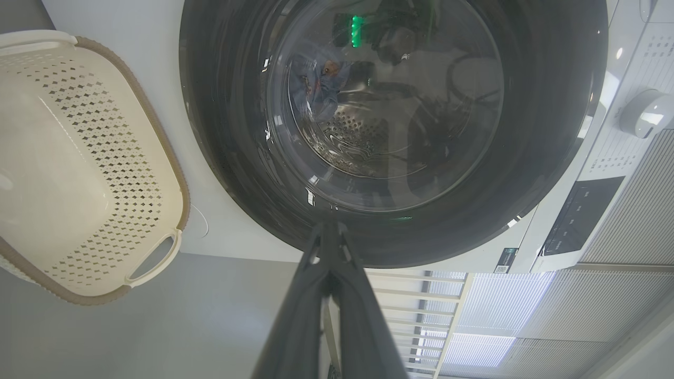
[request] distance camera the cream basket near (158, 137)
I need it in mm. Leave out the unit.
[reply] 385
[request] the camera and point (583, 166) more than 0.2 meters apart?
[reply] yes
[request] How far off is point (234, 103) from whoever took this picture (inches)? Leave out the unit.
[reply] 12.3
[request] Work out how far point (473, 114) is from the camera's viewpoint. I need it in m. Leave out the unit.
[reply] 0.312
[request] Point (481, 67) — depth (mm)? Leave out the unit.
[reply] 287
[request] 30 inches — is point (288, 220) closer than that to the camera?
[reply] yes
